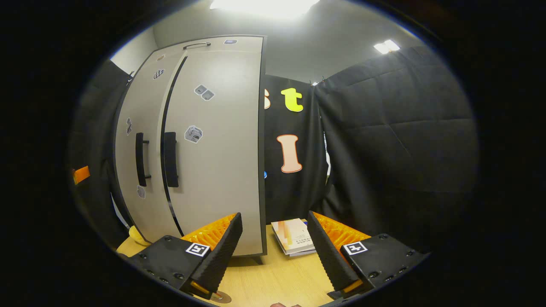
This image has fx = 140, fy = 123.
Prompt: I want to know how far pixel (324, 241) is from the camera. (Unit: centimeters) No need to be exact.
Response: around 8 centimetres

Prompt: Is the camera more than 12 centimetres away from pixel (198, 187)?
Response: yes

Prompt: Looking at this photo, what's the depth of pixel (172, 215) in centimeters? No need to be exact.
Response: around 26 centimetres

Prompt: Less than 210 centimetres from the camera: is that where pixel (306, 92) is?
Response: yes

